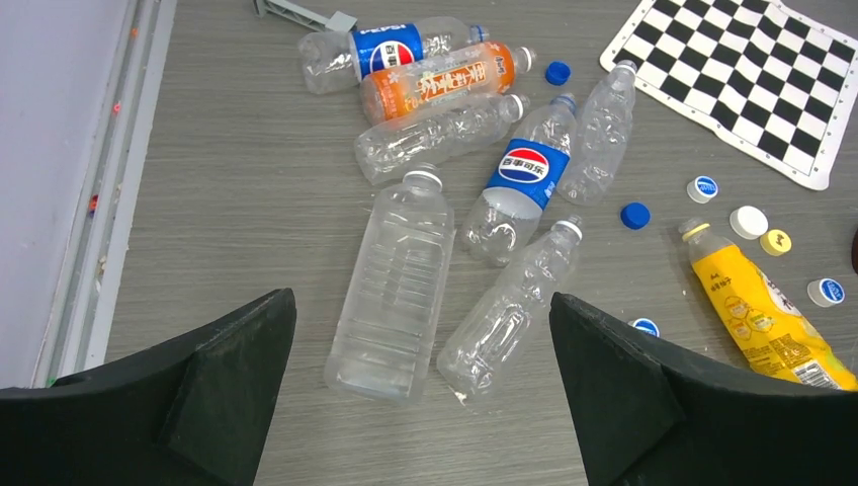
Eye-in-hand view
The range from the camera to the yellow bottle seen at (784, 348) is 41 cm.
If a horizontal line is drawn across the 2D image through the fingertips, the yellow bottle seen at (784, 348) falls below it.
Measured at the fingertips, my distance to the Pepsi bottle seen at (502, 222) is 29 cm.
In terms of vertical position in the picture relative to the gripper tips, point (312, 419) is further down.
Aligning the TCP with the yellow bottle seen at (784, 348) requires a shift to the right.
